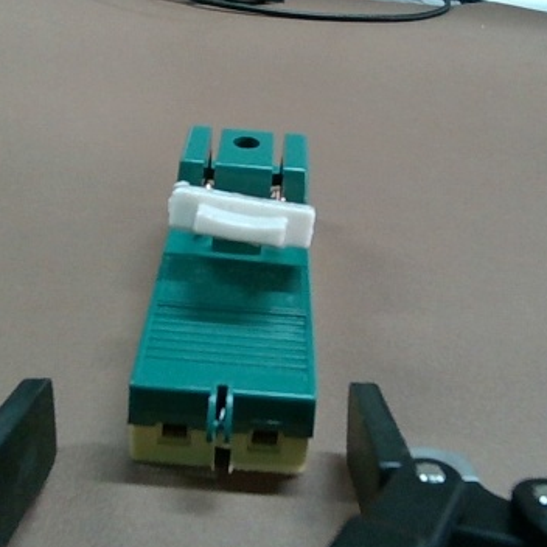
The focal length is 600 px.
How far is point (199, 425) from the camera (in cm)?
14.0
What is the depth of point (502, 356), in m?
0.19
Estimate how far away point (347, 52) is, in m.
0.44
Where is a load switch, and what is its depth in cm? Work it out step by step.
Pixel: (224, 353)
Edges: (149, 300), (311, 300)
Apparent span = 311 − 149 = 162 px
Real span ≈ 4.3 cm
Depth = focal length × real span ÷ apparent span = 600 × 4.3 ÷ 162 = 15.9 cm
